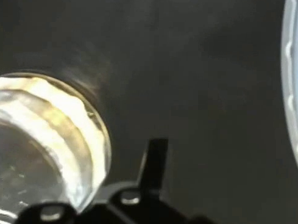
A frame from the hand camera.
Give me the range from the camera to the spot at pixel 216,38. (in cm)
24.1 centimetres

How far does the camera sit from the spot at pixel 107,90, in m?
0.266 metres

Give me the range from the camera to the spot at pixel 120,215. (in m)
0.111 metres

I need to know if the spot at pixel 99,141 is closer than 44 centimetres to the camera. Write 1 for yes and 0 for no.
1

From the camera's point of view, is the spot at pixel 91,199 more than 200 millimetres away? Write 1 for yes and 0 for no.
1

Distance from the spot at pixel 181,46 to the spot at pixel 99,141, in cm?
7.3 centimetres

